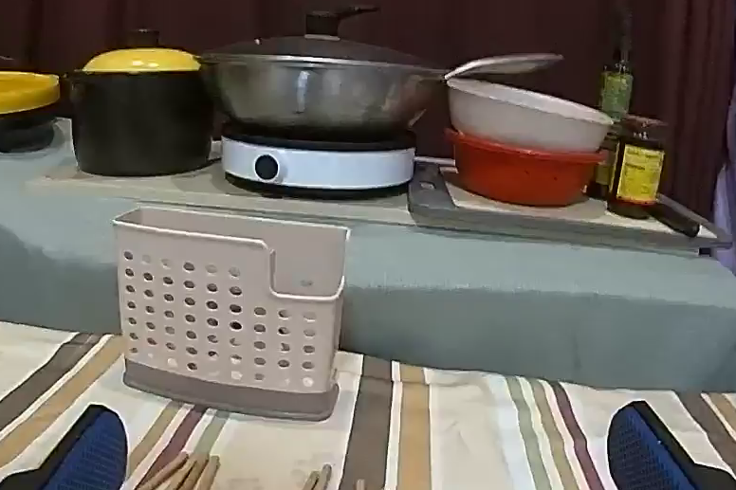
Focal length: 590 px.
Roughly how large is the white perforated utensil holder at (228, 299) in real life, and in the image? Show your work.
True size ~ 16.1 cm
Edges: (217, 408), (232, 214)
Size in pixels = sqrt((232 - 217)**2 + (408 - 214)**2) = 195 px
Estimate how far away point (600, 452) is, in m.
0.428
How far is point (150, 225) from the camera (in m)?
0.476
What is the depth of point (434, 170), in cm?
85.1
